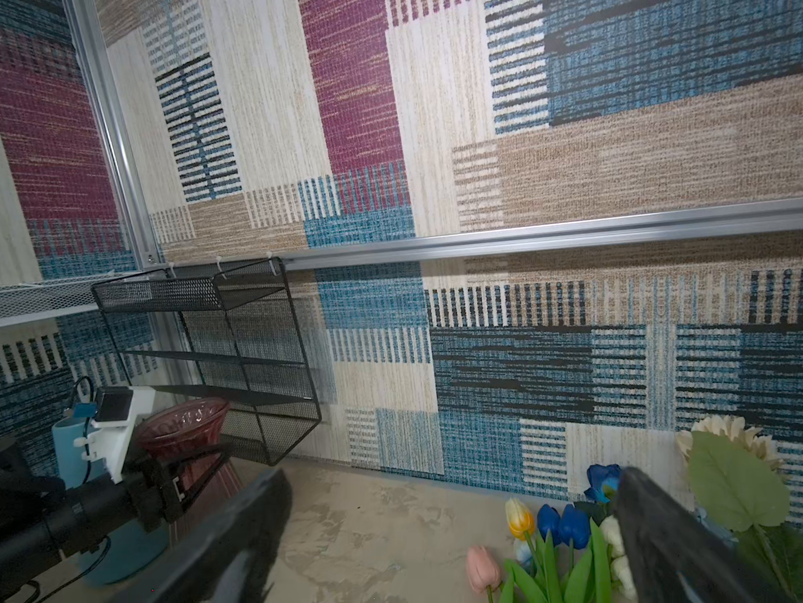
If the yellow tulip seen at [521, 522] slid a bit leftward in the camera's view, would the room between it and the gripper become larger or smaller? Answer: smaller
In the camera view, is neither 'the gripper is right of the yellow tulip seen at [521, 522]' nor 'the yellow tulip seen at [521, 522] is left of the gripper' false? Answer: no
